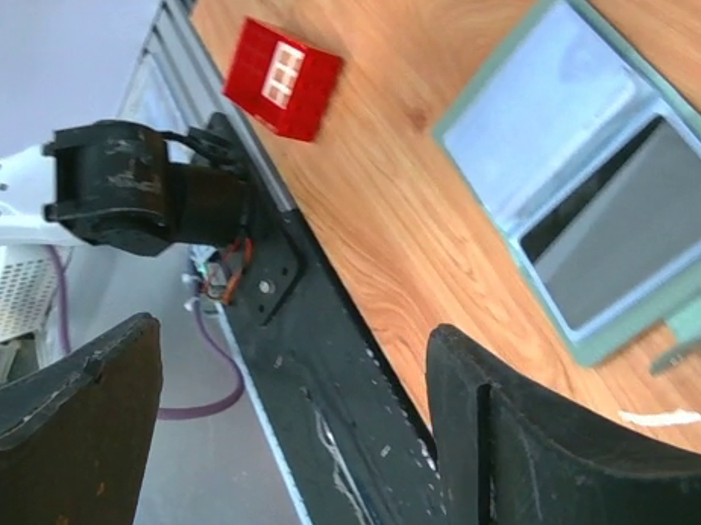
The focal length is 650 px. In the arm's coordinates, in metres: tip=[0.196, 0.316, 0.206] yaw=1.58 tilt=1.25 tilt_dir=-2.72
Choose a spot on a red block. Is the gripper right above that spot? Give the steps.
Red block: pixel (282, 76)
Spot straight below the gripper: (667, 343)
Offset right in the image: about -0.229 m
Offset up in the image: about 0.192 m
Image right, in the arm's axes = (cos(yaw), sin(yaw)) = (cos(1.58), sin(1.58)) = (-0.009, 1.000)
Image up, in the arm's axes = (-sin(yaw), cos(yaw)) = (-1.000, -0.009)
Move = offset right * image right + offset up * image up = -0.229 * (-0.009, 1.000) + 0.192 * (-1.000, -0.009) = (-0.190, -0.231) m
New position = tip + move = (0.196, 0.316) + (-0.190, -0.231) = (0.006, 0.085) m
Length of the move = sqrt((-0.190)^2 + (-0.231)^2) = 0.299 m
Lined up (within 0.02 m)? 0.299 >= 0.02, so no
